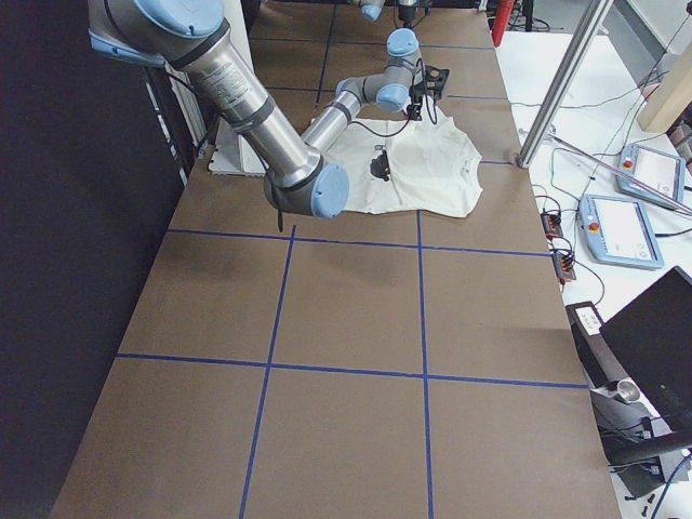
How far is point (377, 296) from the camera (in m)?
1.136
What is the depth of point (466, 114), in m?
1.627
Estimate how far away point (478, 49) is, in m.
1.925
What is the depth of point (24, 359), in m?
0.791
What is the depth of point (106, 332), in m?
1.057
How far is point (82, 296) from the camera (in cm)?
94.9
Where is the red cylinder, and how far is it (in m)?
(498, 28), 2.046 m
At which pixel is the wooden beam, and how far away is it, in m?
(671, 95), 1.586 m
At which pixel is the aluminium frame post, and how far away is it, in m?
(588, 34), 1.042 m
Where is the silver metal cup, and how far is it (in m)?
(625, 390), 1.066 m
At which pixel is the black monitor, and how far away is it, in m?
(650, 337), 0.875 m
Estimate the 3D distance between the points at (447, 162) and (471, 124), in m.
0.242
